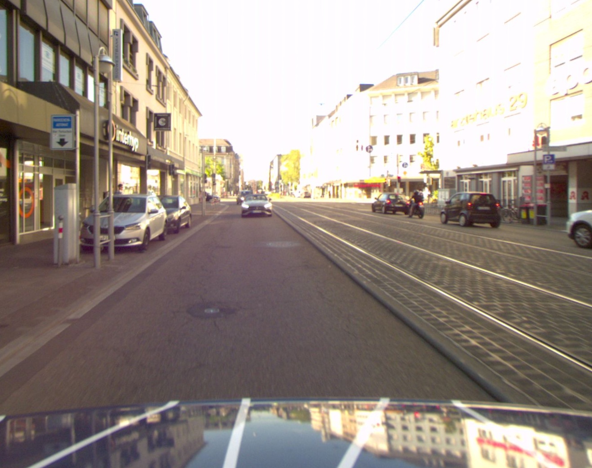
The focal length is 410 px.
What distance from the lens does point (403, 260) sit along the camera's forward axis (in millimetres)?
9602

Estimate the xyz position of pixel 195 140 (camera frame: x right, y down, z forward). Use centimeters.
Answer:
(-1187, -1075, 4539)

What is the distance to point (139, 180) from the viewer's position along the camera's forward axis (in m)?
22.6

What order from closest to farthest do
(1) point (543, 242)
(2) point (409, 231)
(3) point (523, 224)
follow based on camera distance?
(1) point (543, 242), (2) point (409, 231), (3) point (523, 224)

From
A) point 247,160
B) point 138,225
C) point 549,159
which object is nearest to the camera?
point 138,225

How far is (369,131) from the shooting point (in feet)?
206

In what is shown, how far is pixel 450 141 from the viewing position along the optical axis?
35.4m

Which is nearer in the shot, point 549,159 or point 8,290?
point 8,290

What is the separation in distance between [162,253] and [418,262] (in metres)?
6.37

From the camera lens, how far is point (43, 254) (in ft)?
32.8

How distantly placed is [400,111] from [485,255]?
55038mm

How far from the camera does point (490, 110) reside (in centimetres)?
2947

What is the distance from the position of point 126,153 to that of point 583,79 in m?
22.1

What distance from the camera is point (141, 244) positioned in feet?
32.4

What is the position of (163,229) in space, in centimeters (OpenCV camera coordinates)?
(-416, -15, 1231)

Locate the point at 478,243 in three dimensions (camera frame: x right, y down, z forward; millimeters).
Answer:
(5210, 210, 12886)

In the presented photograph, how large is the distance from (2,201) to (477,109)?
101 ft

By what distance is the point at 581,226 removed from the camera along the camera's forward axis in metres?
12.0

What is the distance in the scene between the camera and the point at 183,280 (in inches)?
303

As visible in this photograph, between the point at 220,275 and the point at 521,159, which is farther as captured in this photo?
the point at 521,159

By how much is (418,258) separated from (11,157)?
10870mm

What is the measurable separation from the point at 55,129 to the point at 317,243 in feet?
24.7

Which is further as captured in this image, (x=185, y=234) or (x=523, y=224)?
(x=523, y=224)
